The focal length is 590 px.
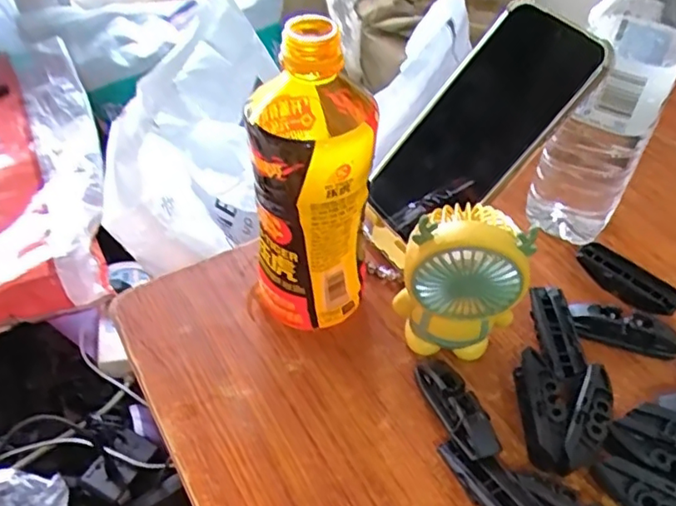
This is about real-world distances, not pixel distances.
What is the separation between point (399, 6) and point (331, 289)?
0.975m

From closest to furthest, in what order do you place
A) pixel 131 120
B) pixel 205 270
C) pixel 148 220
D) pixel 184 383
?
pixel 184 383
pixel 205 270
pixel 148 220
pixel 131 120

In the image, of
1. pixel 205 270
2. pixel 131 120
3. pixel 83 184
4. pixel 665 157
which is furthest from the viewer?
pixel 83 184

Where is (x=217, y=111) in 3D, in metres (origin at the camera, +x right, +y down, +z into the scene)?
(-0.173, -0.204, 0.850)

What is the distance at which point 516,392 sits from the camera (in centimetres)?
36.7

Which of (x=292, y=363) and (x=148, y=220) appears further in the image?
(x=148, y=220)

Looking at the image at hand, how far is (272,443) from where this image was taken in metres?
0.338

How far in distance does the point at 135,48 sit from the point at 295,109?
2.602ft

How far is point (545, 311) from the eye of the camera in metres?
0.392

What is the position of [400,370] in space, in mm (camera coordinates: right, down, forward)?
(39, 75, 375)

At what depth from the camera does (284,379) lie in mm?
369

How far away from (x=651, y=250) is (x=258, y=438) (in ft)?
1.086

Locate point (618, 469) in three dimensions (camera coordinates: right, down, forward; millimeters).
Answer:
(146, 113, 309)

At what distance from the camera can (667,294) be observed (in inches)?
15.92

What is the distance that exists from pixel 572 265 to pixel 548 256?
0.019 meters

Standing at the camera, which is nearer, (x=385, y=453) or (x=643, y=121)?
(x=385, y=453)

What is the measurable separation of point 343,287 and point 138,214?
7.80 inches

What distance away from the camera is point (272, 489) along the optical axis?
318 millimetres

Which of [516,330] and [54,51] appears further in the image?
[54,51]

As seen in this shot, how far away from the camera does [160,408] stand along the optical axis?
13.87 inches

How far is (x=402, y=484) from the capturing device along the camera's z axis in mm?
323

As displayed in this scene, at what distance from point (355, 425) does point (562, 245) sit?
0.224 m

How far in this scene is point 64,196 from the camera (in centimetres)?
74.9
